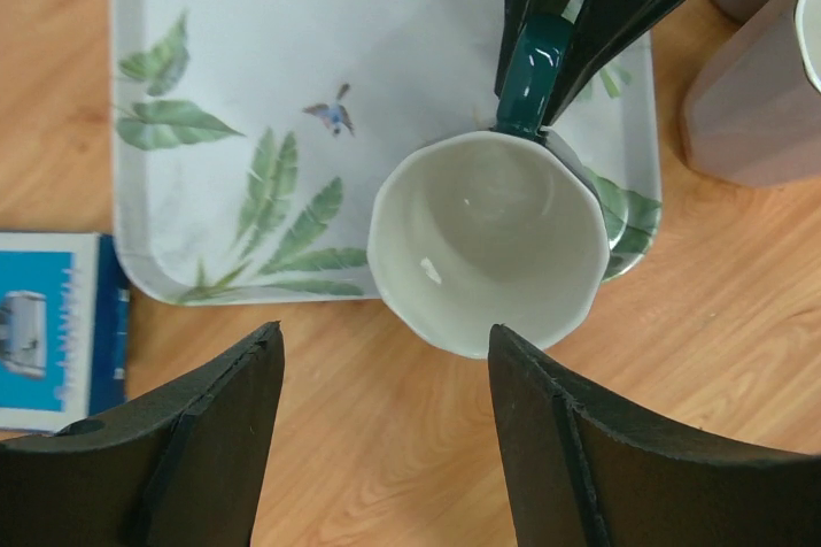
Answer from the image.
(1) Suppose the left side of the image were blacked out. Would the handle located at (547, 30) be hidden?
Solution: no
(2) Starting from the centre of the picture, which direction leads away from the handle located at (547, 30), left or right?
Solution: left
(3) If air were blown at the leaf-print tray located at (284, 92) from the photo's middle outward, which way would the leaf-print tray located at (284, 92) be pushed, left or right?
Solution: left
